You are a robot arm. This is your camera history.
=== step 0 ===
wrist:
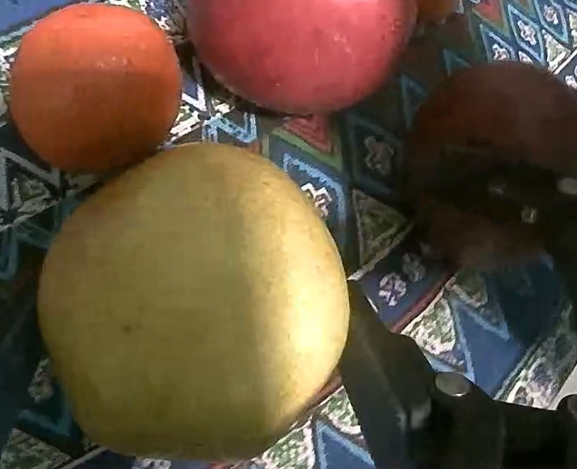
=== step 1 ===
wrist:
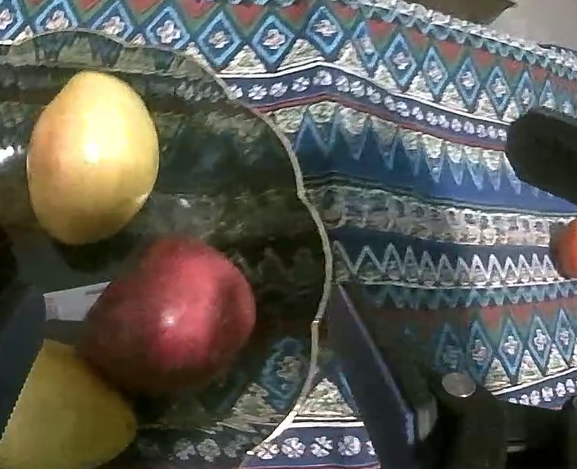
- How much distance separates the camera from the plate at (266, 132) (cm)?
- approx. 23.3 cm
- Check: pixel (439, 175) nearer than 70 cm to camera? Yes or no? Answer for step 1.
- yes
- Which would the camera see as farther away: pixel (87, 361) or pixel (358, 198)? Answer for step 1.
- pixel (358, 198)
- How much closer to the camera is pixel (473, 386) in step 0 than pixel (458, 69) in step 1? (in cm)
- 27.9 cm
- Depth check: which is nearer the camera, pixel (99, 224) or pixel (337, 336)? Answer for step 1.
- pixel (337, 336)
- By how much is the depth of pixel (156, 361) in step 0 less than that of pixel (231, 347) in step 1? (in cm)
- 12.2 cm
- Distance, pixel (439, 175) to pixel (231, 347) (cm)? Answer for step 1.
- approx. 19.9 cm
